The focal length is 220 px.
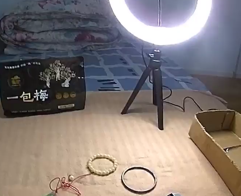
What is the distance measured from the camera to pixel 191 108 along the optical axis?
710 mm

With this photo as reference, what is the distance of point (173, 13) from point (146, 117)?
0.955 feet

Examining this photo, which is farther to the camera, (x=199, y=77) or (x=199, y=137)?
(x=199, y=77)

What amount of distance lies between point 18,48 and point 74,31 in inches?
13.07

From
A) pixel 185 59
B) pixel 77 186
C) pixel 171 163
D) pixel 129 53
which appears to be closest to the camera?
pixel 77 186

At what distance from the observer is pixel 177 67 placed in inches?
44.98

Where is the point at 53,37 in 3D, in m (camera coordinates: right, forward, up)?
(-0.357, 1.189, 0.347)

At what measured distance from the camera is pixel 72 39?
123.1cm

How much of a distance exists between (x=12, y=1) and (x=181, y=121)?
1.42 metres

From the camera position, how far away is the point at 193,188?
40.3cm

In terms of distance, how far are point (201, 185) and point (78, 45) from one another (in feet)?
3.43

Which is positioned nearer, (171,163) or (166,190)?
(166,190)

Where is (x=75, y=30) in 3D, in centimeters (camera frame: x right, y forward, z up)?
(-23.7, 122.4, 38.6)

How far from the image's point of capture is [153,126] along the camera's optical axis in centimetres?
59.1

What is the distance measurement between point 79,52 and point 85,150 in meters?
0.85

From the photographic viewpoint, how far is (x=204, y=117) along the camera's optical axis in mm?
558

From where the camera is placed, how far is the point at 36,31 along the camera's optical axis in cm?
114.8

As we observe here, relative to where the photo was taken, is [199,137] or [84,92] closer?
[199,137]

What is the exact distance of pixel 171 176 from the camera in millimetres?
427

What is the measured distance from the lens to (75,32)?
4.016 feet

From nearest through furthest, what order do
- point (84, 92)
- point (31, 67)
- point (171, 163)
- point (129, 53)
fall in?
point (171, 163) → point (31, 67) → point (84, 92) → point (129, 53)

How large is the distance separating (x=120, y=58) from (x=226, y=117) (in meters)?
0.72

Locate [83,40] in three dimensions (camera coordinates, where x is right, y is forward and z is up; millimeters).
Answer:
(-203, 1251, 329)
